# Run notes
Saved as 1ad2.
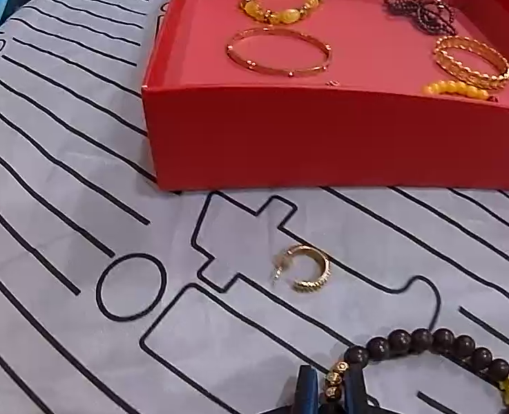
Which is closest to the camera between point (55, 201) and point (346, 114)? Point (346, 114).
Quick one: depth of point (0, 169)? ~17.5 cm.
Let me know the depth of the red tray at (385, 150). ~15.4 cm.
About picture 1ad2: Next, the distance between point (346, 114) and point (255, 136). ~3.2 cm.
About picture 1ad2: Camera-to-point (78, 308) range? ~13.5 cm.
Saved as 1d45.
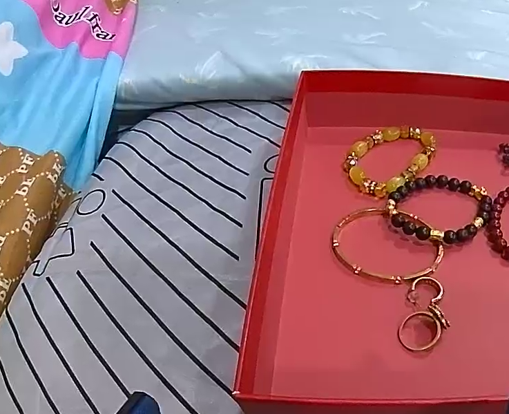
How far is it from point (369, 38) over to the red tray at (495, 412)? ~33.8 cm.
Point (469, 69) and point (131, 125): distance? ~31.2 cm.
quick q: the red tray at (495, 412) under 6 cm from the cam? No.
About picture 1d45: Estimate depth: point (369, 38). ~36.3 cm.
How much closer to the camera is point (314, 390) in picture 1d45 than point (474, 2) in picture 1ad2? 13.8 cm.
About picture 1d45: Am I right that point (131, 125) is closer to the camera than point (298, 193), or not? No.
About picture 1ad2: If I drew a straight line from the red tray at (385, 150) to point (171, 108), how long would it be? ~7.9 cm.
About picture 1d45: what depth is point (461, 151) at ~27.8 cm.
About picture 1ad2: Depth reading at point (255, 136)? ~14.5 cm.
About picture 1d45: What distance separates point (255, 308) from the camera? ~15.6 cm.
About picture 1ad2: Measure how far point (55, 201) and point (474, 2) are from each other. ~35.3 cm.
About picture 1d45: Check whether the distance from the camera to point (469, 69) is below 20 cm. No.
